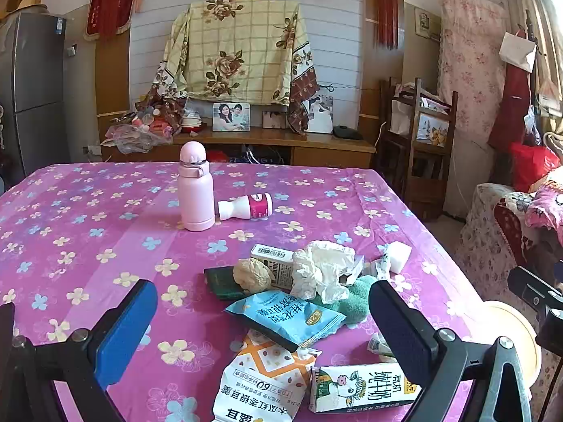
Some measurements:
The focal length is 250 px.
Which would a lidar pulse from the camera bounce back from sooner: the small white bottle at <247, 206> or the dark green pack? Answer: the dark green pack
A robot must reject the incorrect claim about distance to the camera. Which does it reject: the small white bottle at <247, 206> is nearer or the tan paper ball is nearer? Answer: the small white bottle is nearer
